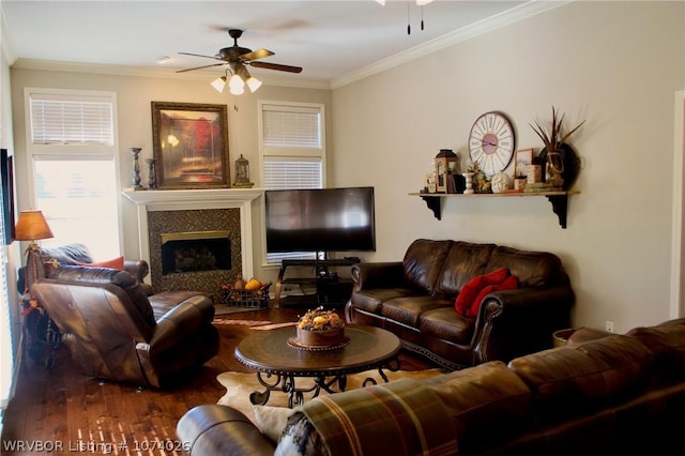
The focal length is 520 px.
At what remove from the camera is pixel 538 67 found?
4359 millimetres

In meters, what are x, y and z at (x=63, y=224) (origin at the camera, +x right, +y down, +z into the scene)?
(-3.18, -0.04, 5.96)

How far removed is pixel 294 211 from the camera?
6.75 m

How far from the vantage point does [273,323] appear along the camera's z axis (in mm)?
5828

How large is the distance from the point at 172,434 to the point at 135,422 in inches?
13.0

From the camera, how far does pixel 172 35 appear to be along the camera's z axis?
4930 mm

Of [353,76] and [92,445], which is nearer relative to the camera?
[92,445]

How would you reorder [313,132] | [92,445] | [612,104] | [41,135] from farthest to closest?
[313,132] > [41,135] > [612,104] > [92,445]

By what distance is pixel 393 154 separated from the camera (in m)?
6.22

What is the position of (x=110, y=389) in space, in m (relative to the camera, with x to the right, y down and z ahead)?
(-1.76, 1.22, 3.96)

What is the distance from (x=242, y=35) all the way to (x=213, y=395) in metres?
3.29

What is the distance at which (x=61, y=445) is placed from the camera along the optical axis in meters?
3.08

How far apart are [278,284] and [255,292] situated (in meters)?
0.37

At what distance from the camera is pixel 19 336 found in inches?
189

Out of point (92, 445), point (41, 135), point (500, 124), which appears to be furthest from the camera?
point (41, 135)

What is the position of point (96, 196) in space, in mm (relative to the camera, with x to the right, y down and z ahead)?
(-2887, -371, 6141)

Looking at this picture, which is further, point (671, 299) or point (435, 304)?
point (435, 304)

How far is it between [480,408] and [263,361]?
77.4 inches

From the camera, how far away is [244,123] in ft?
22.6

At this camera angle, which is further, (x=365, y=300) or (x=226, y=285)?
(x=226, y=285)

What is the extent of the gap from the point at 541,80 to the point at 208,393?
11.9ft

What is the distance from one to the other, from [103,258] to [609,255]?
17.6 ft

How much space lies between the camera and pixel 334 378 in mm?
3643
